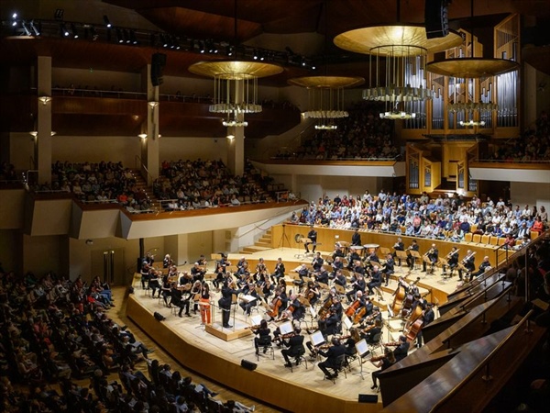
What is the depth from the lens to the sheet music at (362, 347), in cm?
1024.2
